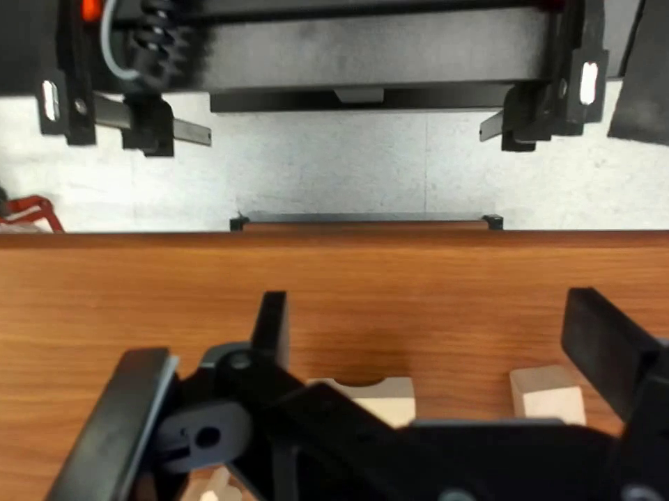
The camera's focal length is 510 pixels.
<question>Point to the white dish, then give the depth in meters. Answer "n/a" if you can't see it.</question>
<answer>n/a</answer>
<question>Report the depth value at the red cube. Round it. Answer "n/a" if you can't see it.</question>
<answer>n/a</answer>
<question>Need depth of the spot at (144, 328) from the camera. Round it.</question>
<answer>Roughly 0.32 metres from the viewpoint.</answer>
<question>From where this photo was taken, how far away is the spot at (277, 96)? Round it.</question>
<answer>About 1.01 metres.</answer>
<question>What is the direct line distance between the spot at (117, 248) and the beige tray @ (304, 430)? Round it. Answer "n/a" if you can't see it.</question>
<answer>n/a</answer>
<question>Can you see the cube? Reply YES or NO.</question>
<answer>YES</answer>
